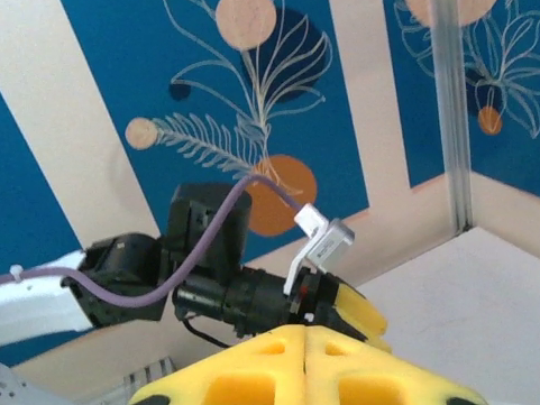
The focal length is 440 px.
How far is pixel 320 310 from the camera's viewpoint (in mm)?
381

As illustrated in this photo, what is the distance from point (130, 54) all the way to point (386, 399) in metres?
0.701

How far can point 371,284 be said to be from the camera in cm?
92.3

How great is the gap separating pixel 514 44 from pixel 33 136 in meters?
0.799

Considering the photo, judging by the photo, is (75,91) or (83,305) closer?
(83,305)

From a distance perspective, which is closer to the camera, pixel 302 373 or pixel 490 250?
pixel 302 373

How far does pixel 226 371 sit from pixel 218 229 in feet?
0.978

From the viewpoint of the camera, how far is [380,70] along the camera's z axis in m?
0.840

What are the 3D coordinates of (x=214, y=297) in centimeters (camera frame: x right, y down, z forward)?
(-4.8, 8.5, 40.1)

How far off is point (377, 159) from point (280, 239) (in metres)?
0.263

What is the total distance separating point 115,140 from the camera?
717 millimetres

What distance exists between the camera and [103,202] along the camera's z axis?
0.744 m

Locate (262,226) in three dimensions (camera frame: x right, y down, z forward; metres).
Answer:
(-0.014, 0.045, 0.861)

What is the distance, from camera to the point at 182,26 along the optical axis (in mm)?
692

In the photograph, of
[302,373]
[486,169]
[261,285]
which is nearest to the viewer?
[302,373]

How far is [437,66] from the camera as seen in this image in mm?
876

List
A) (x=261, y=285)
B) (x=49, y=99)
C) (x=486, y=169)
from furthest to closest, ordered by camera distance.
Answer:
(x=486, y=169), (x=49, y=99), (x=261, y=285)

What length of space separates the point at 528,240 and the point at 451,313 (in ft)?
0.832

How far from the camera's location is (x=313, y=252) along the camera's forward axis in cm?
39.2

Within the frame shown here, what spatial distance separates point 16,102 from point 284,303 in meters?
0.516

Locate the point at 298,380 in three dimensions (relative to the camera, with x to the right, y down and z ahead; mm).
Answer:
(4, 27, 68)

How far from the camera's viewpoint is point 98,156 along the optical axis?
716 mm
